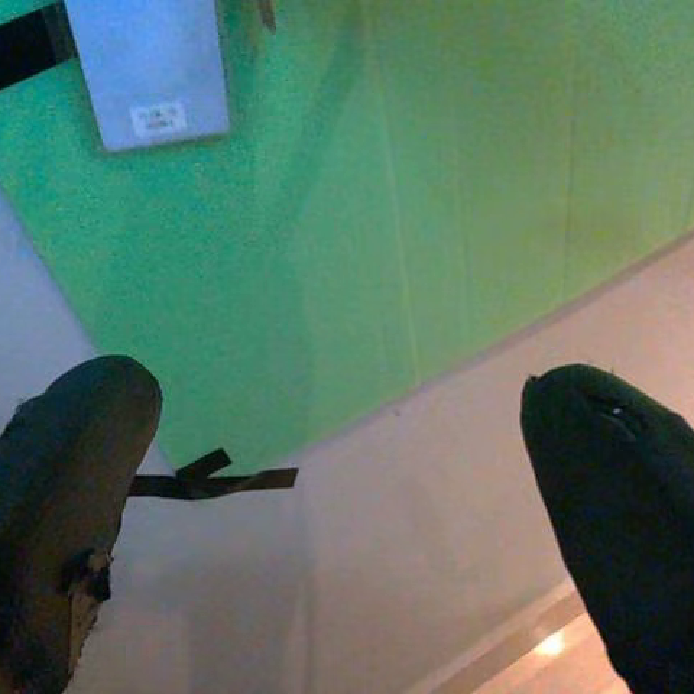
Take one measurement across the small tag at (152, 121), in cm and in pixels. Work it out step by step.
True span: about 2.0 cm
Edges: (133, 124), (185, 116)
Span in pixels = sqrt((185 - 133)^2 + (124 - 116)^2) = 53 px
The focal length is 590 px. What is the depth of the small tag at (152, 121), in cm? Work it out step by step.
Distance = focal length * true span / span in pixels = 590 * 2.0 / 53 = 22.3 cm
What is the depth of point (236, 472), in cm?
35.8
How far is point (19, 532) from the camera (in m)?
0.060
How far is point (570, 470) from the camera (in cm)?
8.5
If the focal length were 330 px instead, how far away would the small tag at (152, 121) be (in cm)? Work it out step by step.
Distance = focal length * true span / span in pixels = 330 * 2.0 / 53 = 12.5 cm
